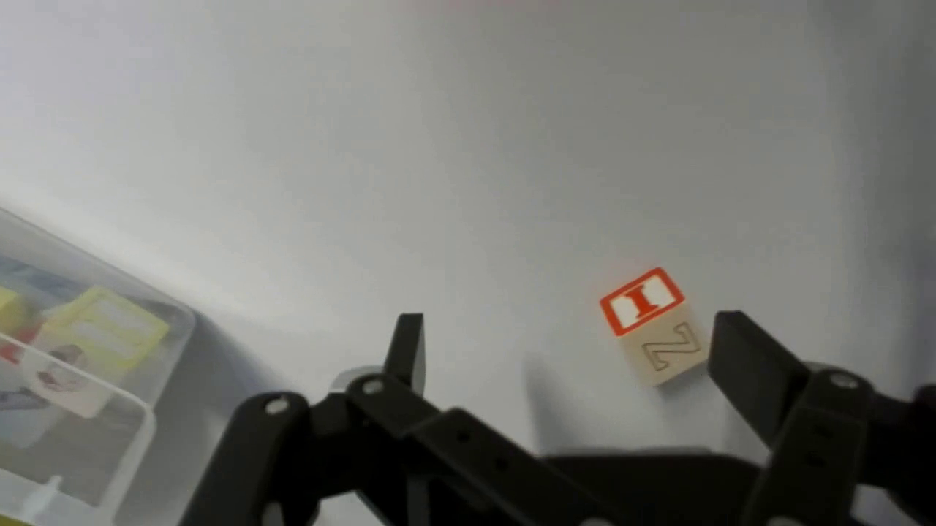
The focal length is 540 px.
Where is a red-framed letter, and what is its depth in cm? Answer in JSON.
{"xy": [661, 332], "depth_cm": 21.2}
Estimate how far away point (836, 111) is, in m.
0.20
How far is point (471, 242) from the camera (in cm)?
22.1
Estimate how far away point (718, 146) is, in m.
0.20
